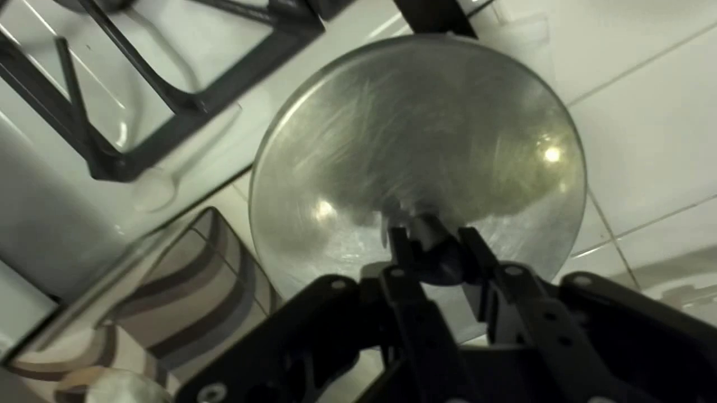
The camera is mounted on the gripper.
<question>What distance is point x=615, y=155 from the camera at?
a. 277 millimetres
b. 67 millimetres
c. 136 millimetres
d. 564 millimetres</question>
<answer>a</answer>
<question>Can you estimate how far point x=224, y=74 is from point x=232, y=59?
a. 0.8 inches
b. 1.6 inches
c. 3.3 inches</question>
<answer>a</answer>
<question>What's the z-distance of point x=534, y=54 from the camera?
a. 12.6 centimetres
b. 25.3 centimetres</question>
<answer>b</answer>
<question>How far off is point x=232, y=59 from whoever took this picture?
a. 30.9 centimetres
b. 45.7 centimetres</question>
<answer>a</answer>
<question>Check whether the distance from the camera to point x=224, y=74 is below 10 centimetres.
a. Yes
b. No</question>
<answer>b</answer>
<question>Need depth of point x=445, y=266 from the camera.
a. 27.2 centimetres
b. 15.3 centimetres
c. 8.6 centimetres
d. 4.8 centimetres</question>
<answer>b</answer>
